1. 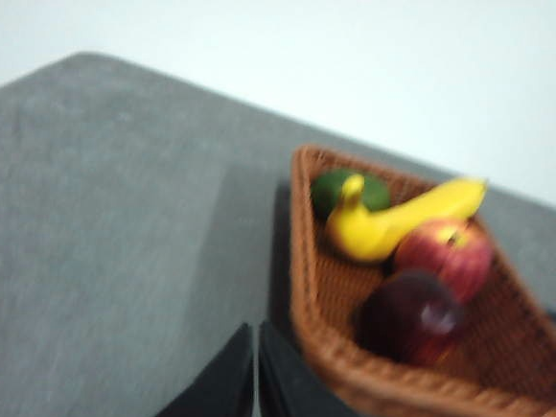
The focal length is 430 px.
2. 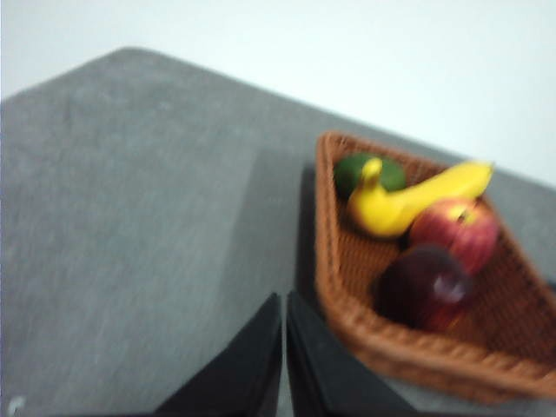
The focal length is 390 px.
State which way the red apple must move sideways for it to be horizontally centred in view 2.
left

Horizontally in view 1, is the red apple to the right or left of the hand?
right

